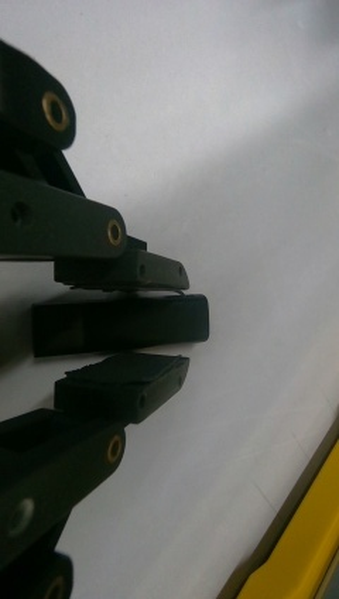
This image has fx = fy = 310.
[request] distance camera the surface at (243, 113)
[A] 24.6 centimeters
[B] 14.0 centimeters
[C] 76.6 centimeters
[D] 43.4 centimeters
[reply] [B]
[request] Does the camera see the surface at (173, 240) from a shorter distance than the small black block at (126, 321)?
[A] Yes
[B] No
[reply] [B]
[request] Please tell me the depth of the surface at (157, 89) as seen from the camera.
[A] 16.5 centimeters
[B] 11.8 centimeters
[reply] [B]
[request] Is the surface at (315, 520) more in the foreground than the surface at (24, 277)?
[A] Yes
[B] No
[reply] [B]
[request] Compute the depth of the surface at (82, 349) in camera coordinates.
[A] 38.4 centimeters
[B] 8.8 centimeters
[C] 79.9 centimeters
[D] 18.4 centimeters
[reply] [B]
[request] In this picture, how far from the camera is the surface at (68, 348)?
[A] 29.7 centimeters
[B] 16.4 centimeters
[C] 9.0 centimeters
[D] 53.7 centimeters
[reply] [C]
